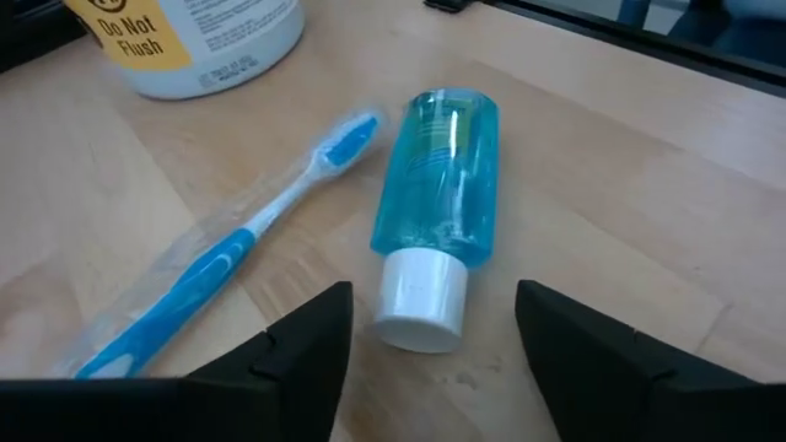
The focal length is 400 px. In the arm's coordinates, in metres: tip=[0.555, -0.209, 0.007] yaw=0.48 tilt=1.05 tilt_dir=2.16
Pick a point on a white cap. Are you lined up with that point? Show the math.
White cap: at (419, 319)
Going straight down, the gripper lands at: (432, 294)
Offset right in the image: about -0.002 m
Offset up in the image: about -0.015 m
Image right, in the arm's axes = (cos(yaw), sin(yaw)) = (cos(0.48), sin(0.48)) = (0.887, 0.462)
Image up, in the arm's axes = (-sin(yaw), cos(yaw)) = (-0.462, 0.887)
Move = offset right * image right + offset up * image up = -0.002 * (0.887, 0.462) + (-0.015) * (-0.462, 0.887) = (0.005, -0.014) m
Target = tip + move = (0.555, -0.209) + (0.005, -0.014) = (0.560, -0.223) m
Distance to move = sqrt(0.005^2 + (-0.014)^2) = 0.015 m
Lined up (within 0.02 m)? 0.015 < 0.02, so yes
